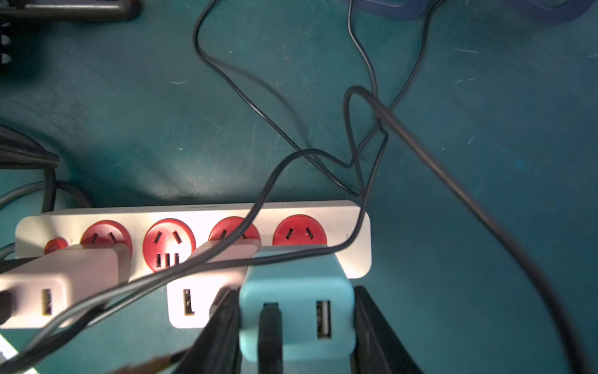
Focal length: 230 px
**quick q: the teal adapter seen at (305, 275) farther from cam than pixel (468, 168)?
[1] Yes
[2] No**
[2] No

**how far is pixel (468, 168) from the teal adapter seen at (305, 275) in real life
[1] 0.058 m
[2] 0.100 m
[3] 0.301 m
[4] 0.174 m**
[4] 0.174 m

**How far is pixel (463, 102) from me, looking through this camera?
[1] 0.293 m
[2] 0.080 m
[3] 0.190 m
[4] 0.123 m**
[3] 0.190 m

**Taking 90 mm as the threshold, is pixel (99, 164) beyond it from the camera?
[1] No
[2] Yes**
[2] Yes

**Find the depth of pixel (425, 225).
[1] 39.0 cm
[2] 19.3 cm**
[2] 19.3 cm

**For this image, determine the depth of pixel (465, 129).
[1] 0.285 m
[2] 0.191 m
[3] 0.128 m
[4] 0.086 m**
[2] 0.191 m

